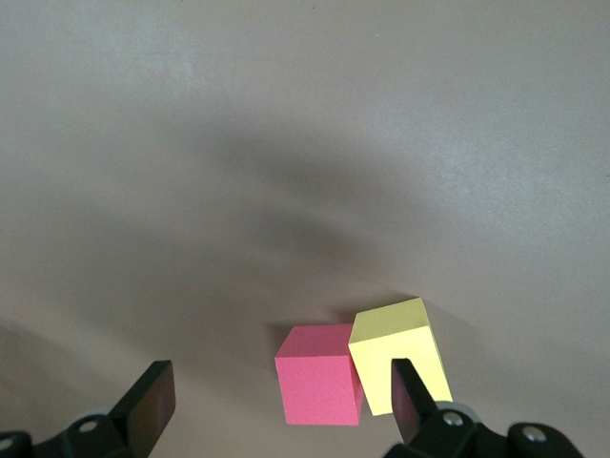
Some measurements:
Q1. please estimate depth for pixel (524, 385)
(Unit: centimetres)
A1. Depth: 31 cm.

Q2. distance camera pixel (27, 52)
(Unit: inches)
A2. Pixel (27, 52) sits about 14 in away.

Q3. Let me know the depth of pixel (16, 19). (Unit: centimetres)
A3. About 36 cm.

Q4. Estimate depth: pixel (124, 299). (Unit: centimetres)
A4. Somewhere near 39 cm.

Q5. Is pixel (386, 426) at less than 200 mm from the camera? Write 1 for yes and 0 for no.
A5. 0

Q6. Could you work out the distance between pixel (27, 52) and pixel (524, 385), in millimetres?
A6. About 562 mm apart.

